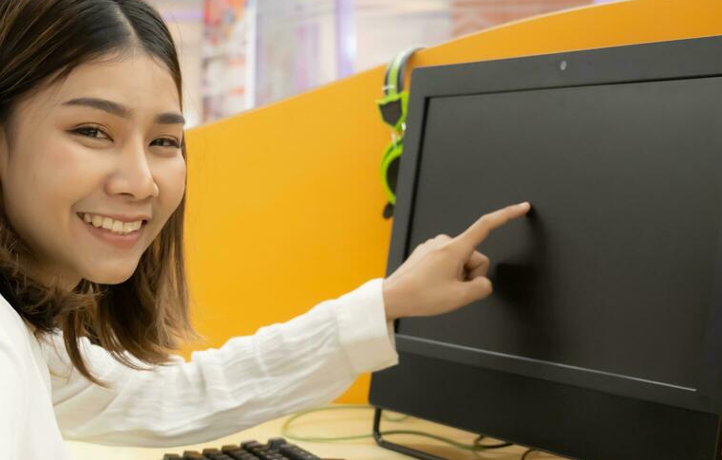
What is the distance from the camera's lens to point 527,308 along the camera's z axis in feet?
3.38

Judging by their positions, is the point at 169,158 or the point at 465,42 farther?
the point at 465,42

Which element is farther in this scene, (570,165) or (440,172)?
(440,172)

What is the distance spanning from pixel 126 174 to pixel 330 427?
55 cm

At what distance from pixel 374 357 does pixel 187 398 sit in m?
0.21

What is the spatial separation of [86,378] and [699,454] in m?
0.59

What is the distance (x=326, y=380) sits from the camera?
46.2 inches

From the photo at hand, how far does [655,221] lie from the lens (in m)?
0.90

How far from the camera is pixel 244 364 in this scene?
1.19m

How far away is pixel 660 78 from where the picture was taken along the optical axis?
3.06 ft

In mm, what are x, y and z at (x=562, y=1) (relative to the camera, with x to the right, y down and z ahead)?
(1319, -1484, 7077)

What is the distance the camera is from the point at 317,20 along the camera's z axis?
7.68 metres

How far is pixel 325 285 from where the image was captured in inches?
58.0

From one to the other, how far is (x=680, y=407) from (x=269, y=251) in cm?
80

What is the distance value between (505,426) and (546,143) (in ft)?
0.91

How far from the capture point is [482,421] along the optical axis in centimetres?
107

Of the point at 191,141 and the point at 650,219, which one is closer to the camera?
the point at 650,219

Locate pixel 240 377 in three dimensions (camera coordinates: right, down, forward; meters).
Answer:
(-0.13, 0.16, 1.19)

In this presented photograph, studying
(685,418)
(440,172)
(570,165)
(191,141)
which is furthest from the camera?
(191,141)

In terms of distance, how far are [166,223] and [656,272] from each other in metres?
0.50

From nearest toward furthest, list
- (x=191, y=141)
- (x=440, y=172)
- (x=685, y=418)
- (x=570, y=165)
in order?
(x=685, y=418)
(x=570, y=165)
(x=440, y=172)
(x=191, y=141)

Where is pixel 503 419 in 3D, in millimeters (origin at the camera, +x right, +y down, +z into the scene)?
(141, 187, 1041)

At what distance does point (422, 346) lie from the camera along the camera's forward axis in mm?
1166
